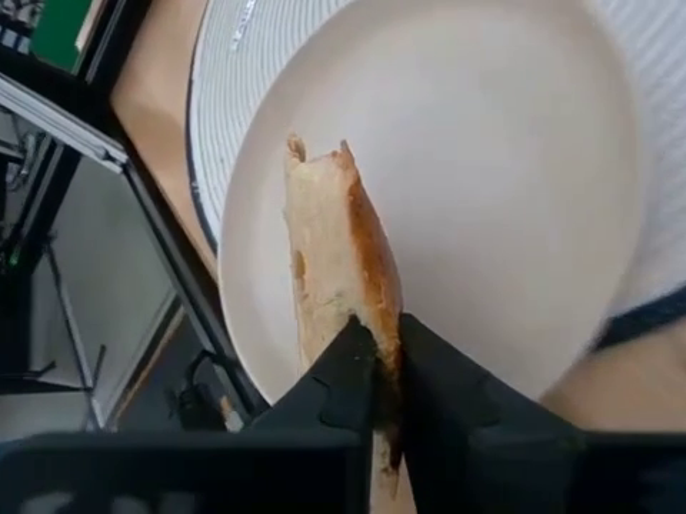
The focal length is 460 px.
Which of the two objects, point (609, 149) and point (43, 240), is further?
point (43, 240)

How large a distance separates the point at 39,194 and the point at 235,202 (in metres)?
0.366

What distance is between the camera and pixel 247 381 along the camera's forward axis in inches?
9.32

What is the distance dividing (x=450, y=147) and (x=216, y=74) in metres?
0.215

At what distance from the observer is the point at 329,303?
4.11 inches

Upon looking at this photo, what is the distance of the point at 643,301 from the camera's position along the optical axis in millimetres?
132

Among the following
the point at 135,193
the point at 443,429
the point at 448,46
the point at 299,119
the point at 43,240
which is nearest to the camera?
the point at 443,429

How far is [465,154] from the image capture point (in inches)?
6.94

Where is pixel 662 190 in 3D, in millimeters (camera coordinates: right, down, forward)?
(92, -19, 133)

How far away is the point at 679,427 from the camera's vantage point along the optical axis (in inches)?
4.94

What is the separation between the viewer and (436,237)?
0.176 metres

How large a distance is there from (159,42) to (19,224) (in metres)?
0.274

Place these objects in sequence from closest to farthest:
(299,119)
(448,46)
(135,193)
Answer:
(448,46)
(299,119)
(135,193)

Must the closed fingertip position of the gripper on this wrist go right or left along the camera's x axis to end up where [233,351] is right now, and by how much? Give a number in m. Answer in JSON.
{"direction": "left", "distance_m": 0.069}

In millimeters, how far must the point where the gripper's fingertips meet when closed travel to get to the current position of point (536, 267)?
67

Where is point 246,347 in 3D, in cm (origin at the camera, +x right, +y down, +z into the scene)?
(-4.5, 4.3, 21.9)

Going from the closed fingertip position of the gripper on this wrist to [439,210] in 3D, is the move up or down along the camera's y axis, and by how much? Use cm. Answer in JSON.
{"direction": "up", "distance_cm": 3.6}

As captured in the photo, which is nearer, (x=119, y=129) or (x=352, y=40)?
(x=352, y=40)

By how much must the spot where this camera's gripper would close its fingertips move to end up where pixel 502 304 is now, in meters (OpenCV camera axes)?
(0.042, -0.002, 0.042)

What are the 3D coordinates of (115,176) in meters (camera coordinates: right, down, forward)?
(-0.206, -0.073, 0.416)

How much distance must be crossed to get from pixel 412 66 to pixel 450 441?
17.1cm

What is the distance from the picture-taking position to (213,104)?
0.324m

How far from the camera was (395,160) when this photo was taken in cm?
19.8

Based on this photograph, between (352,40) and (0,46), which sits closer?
(352,40)

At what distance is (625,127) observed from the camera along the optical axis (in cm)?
13.5

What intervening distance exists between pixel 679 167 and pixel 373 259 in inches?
3.94

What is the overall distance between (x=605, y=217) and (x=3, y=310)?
2.000 ft
